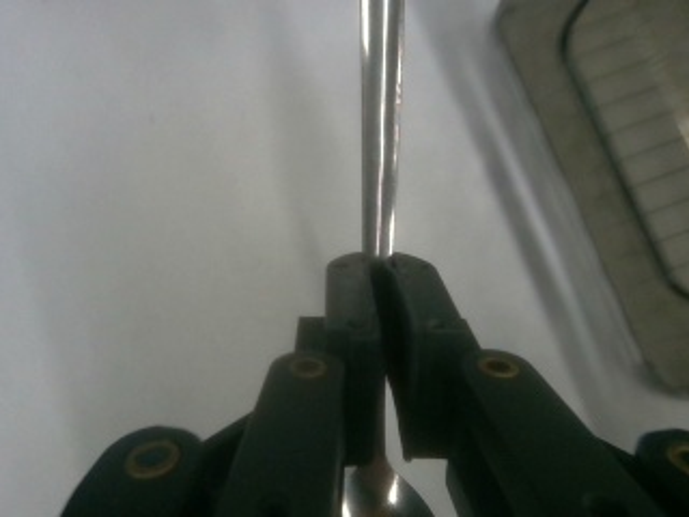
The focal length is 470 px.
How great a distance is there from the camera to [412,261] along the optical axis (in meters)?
0.094

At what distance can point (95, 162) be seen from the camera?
6.66 inches

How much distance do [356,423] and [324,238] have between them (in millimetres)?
96

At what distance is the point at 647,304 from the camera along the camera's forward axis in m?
0.142

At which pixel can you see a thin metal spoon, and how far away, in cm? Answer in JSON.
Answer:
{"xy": [380, 130], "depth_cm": 8.5}

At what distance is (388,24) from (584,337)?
0.126 meters

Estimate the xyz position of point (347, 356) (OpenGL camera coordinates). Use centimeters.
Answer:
(0.0, -1.6, -7.5)

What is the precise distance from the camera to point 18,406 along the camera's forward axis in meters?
0.158

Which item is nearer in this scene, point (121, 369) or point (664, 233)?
point (664, 233)

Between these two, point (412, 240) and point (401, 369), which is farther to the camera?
point (412, 240)

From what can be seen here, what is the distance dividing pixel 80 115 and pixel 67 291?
0.066 metres

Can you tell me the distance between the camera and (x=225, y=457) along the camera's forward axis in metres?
0.062

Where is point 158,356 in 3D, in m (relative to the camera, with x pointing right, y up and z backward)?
(-0.064, -0.034, -0.160)

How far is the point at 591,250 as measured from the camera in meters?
0.163

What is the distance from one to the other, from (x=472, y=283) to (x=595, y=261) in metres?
0.043

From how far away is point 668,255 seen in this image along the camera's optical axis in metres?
0.127

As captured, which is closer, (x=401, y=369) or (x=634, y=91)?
(x=401, y=369)

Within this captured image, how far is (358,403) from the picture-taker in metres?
0.075
